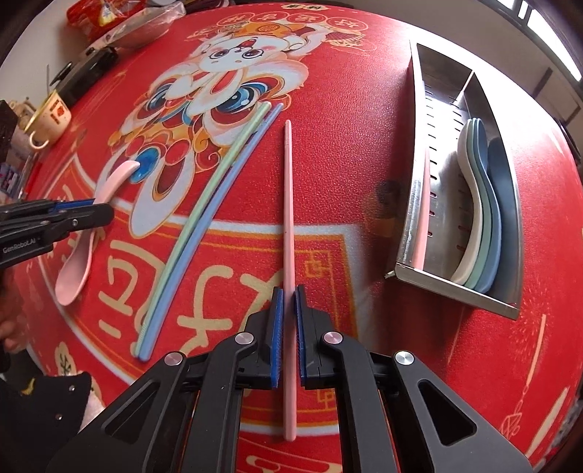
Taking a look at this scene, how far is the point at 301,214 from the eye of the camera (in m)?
0.143

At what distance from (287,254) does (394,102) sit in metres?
0.177

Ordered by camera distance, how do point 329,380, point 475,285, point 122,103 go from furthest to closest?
point 122,103 > point 475,285 > point 329,380

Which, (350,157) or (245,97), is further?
(245,97)

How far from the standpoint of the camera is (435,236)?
5.23 inches

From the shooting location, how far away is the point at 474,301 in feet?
0.267

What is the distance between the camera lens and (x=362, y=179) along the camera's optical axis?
0.149 m

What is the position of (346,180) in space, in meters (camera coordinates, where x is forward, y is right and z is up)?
(0.149, 0.037, 0.038)

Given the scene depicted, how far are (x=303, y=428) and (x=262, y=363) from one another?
0.086 metres

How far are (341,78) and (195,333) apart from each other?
0.845 feet

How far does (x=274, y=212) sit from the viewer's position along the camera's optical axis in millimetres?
144

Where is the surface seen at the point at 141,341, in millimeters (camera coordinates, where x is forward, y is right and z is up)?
(119, -103, -72)

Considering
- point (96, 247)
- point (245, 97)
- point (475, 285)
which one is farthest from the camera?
point (245, 97)

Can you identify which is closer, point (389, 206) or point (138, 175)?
point (389, 206)

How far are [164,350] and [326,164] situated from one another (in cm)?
17.1

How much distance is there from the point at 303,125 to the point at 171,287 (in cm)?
15.5

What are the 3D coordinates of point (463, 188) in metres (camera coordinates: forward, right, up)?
(0.143, 0.140, 0.040)

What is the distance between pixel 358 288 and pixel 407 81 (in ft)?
0.769

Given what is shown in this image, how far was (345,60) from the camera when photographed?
0.199 m

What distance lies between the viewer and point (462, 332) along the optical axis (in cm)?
11.2

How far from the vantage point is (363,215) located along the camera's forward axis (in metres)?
0.141

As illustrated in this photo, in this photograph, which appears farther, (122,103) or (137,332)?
(122,103)

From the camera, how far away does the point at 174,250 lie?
0.448 ft
